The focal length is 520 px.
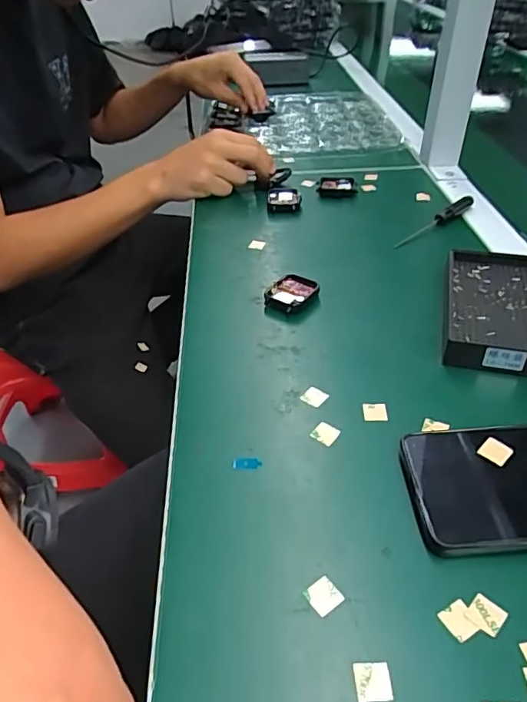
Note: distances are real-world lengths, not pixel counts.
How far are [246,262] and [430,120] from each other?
1.272 ft

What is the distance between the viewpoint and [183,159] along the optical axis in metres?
0.619

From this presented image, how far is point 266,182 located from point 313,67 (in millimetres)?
575

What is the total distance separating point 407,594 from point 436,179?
543mm

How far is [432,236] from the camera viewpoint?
542 mm

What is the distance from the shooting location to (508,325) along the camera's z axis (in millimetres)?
404

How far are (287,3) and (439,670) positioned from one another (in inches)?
57.51

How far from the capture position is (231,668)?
0.239m

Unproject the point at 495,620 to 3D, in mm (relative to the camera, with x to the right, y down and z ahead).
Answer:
(111, 129, 250)

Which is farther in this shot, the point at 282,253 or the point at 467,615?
the point at 282,253

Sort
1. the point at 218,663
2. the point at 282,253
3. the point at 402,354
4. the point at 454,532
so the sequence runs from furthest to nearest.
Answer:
the point at 282,253 > the point at 402,354 > the point at 454,532 > the point at 218,663

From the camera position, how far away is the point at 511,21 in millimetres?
1336

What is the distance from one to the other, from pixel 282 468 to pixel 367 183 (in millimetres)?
449

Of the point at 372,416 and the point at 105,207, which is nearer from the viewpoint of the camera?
the point at 372,416

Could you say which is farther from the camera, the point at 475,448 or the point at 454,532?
the point at 475,448

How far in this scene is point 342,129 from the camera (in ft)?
2.624

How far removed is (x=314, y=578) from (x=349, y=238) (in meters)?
0.375

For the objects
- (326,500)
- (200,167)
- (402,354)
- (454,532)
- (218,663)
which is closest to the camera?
(218,663)

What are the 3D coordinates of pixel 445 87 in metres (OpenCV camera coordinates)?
(0.235, -0.339, 0.674)

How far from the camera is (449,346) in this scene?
38.2 centimetres

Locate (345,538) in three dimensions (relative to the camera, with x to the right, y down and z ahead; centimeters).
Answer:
(4.5, 10.3, 28.7)

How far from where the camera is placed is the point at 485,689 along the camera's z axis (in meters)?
0.229

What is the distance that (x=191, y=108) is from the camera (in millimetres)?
895
